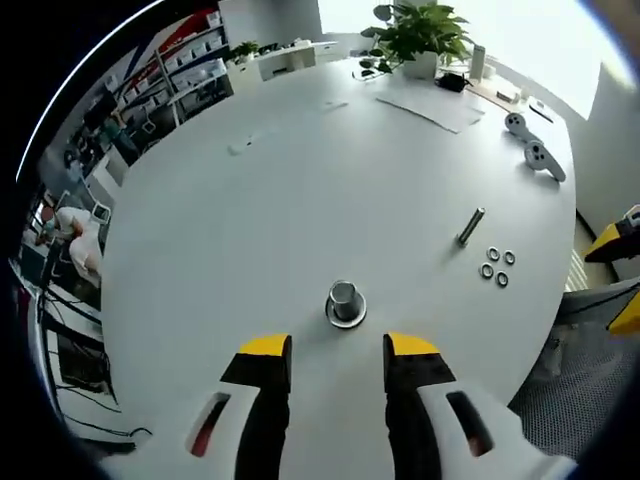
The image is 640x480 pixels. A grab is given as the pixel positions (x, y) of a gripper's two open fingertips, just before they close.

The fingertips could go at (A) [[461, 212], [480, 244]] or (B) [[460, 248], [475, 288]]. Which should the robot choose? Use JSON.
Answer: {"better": "A", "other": "misses"}

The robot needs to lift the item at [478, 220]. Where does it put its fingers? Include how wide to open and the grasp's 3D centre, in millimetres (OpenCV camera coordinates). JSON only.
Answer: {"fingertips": [[454, 227], [486, 228]], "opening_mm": 43, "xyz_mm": [147, -16, 194]}

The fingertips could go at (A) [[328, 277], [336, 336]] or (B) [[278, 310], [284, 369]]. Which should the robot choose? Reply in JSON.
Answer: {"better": "A", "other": "misses"}

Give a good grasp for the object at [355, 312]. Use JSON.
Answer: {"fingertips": [[321, 309], [369, 299]]}

